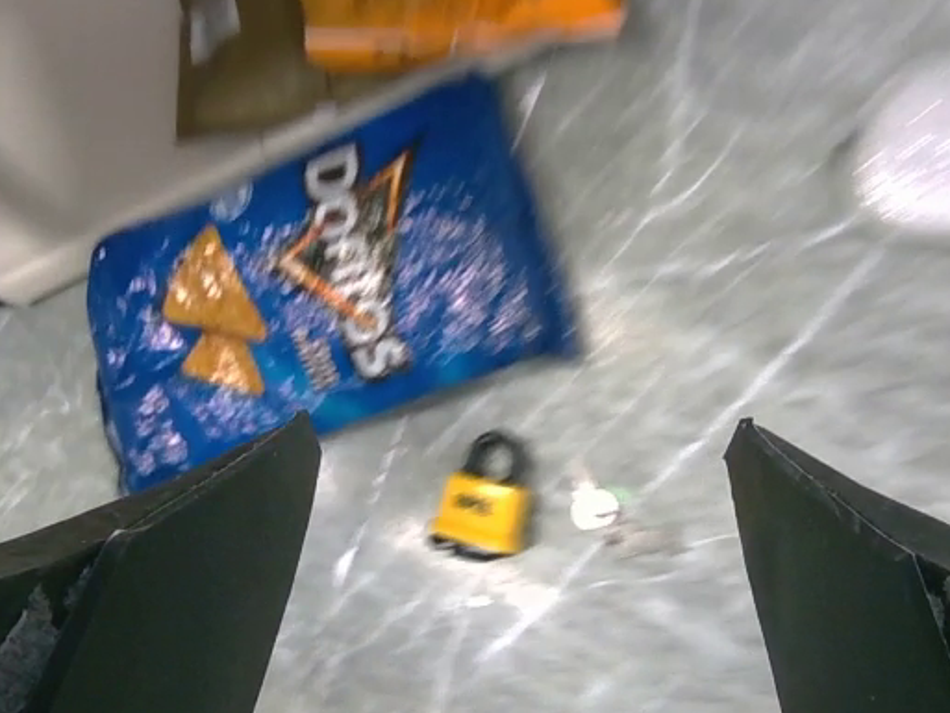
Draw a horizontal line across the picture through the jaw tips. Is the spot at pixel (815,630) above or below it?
The spot at pixel (815,630) appears below the jaw tips in the picture.
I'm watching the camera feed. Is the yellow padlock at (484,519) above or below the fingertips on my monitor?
The yellow padlock at (484,519) appears below the fingertips in the photo.
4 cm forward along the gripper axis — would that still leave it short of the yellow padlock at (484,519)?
Yes
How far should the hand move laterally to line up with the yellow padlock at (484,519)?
For the yellow padlock at (484,519): 0.028 m left.
